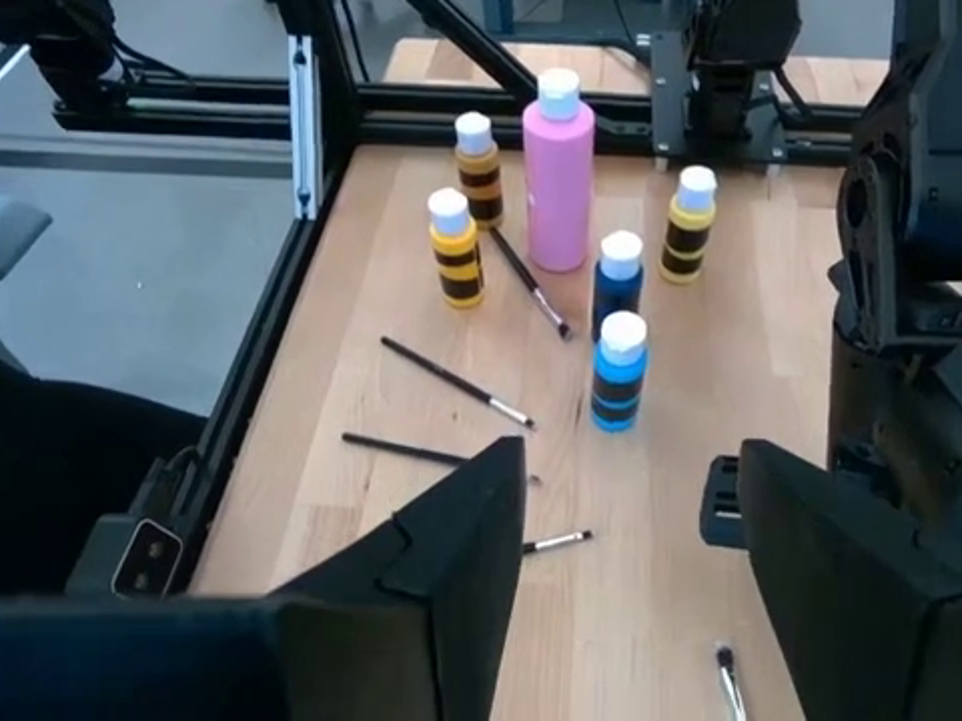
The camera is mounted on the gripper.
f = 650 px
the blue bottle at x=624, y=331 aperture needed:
3.1 centimeters.
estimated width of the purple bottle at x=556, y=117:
4.6 centimeters.
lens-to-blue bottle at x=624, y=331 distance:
39.0 centimeters.
